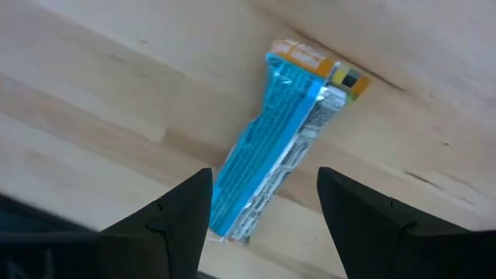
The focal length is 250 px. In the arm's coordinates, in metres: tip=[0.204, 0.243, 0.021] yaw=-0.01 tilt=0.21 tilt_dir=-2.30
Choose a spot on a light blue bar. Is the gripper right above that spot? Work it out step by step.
Light blue bar: at (266, 143)
Where the gripper would land: (275, 149)
Error right in the picture ≈ -0.005 m
Error up in the picture ≈ 0.003 m
Picture right, in the arm's axes = (cos(yaw), sin(yaw)) = (cos(-0.01), sin(-0.01)) = (1.000, -0.010)
Picture up, in the arm's axes = (-sin(yaw), cos(yaw)) = (0.010, 1.000)
Move = error right × picture right + error up × picture up = -0.005 × (1.000, -0.010) + 0.003 × (0.010, 1.000) = (-0.005, 0.003) m
New position = tip + move = (0.204, 0.243) + (-0.005, 0.003) = (0.199, 0.246) m
Length of the move = √((-0.005)² + 0.003²) = 0.006 m
Lined up (within 0.02 m)? 0.006 < 0.02, so yes
